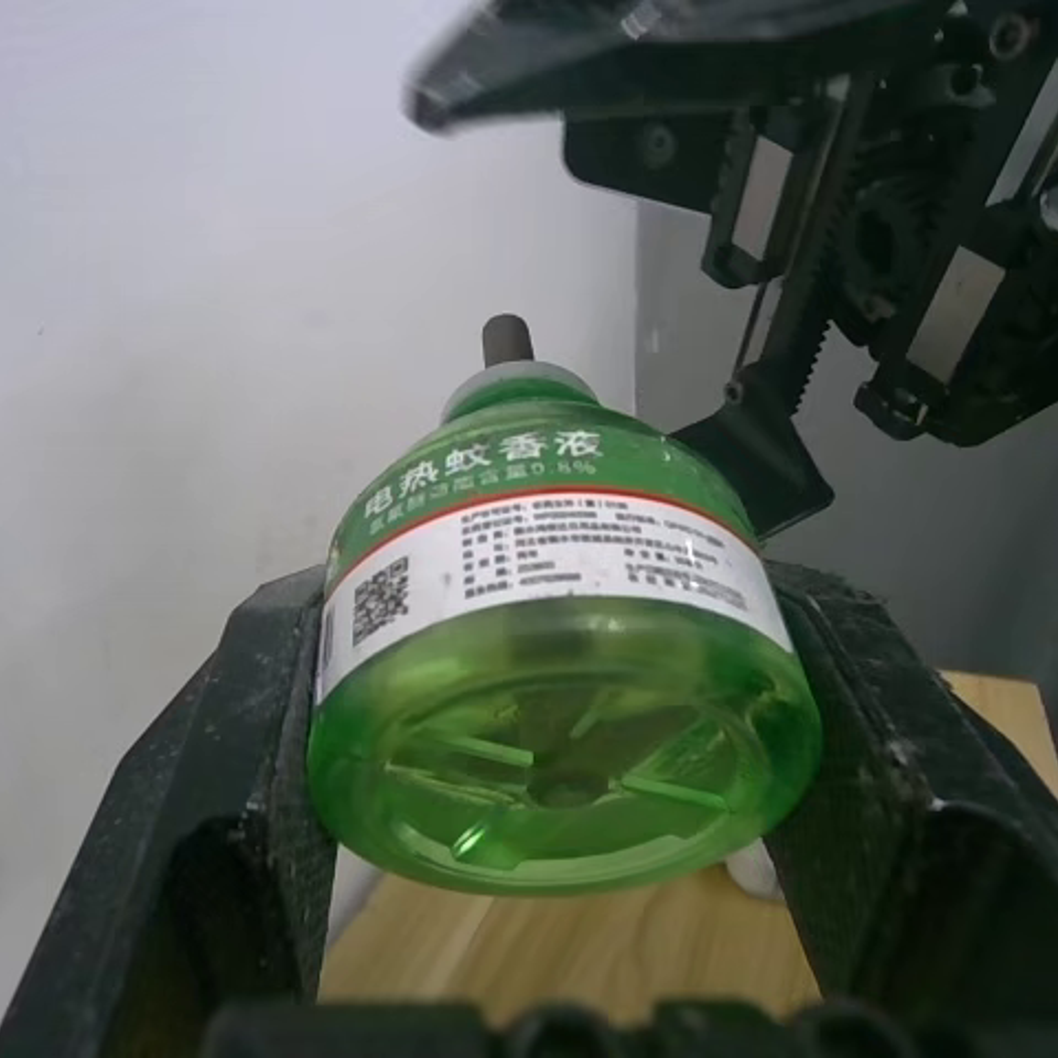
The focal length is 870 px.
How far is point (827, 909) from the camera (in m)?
0.070
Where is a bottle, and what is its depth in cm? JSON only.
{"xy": [556, 664], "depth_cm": 6.0}
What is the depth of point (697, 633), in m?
0.062
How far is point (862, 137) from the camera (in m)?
0.130
